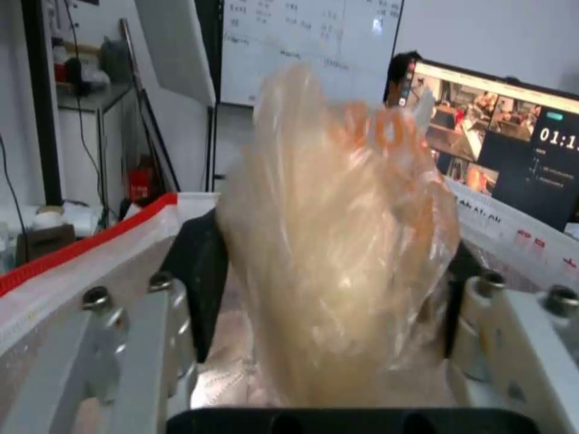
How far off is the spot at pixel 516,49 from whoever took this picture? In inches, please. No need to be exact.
129
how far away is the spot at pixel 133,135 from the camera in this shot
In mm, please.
2596
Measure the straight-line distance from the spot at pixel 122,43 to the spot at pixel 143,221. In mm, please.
2654
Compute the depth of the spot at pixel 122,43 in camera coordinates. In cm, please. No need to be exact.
235
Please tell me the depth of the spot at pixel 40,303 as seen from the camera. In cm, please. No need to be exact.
18
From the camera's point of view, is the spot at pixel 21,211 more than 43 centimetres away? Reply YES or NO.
YES
